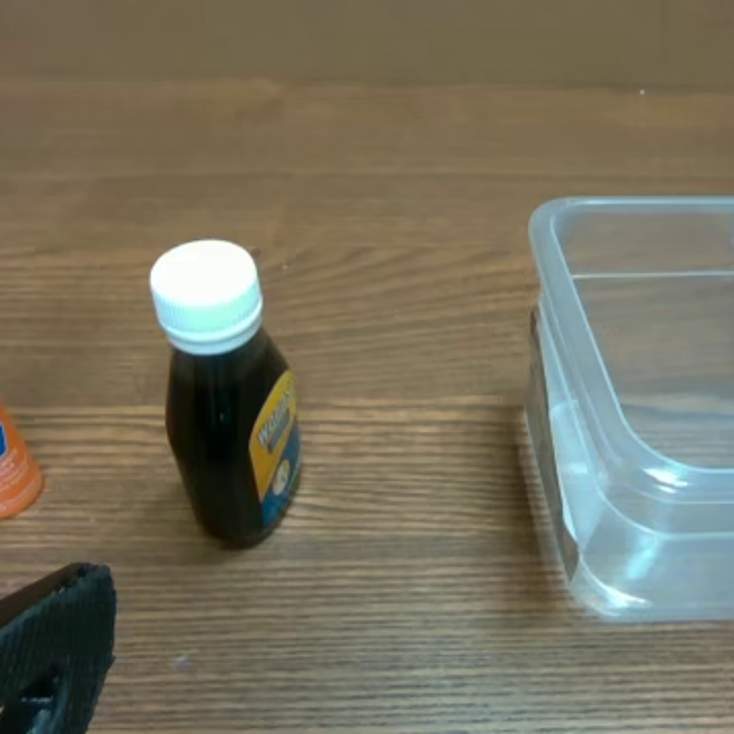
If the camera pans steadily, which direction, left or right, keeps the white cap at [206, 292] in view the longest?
left
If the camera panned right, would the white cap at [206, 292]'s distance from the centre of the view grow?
yes
